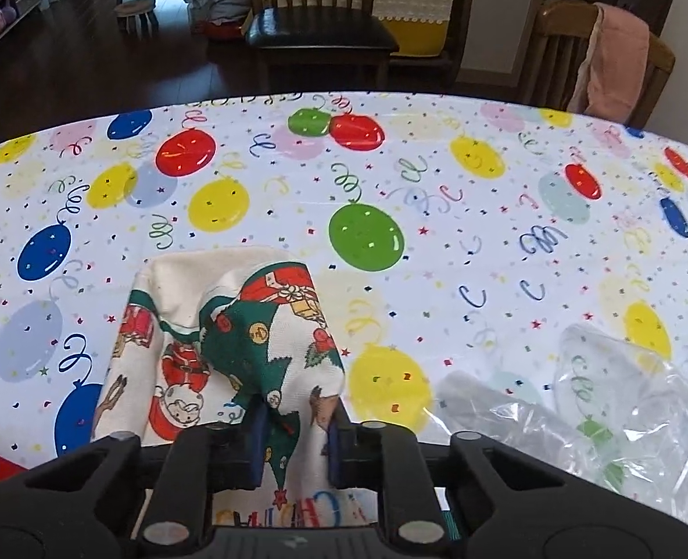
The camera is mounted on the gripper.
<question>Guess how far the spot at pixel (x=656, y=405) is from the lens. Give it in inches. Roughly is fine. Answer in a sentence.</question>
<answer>The depth of the spot at pixel (x=656, y=405) is 8 in.</answer>
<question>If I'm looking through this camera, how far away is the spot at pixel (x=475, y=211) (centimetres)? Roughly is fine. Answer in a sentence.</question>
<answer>Relative to the camera, the spot at pixel (x=475, y=211) sits at a depth of 27 cm.</answer>
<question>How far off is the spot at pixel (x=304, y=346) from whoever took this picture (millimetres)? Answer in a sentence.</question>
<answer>The depth of the spot at pixel (x=304, y=346) is 143 mm.</answer>
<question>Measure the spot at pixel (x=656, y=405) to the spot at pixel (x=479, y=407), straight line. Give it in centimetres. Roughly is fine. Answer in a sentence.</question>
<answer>The estimated distance from the spot at pixel (x=479, y=407) to the spot at pixel (x=656, y=405) is 12 cm.</answer>
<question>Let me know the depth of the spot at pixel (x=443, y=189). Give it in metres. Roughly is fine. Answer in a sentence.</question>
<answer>Looking through the camera, the spot at pixel (x=443, y=189) is about 0.28 m away.</answer>
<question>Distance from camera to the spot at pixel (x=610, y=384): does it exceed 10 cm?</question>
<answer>yes</answer>
